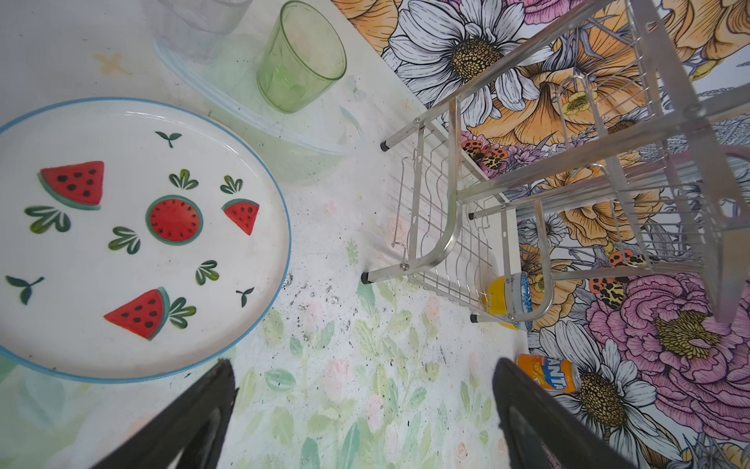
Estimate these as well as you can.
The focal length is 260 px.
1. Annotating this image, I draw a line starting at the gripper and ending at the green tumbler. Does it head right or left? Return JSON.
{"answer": "left"}
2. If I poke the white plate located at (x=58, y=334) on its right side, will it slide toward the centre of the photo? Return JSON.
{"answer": "no"}
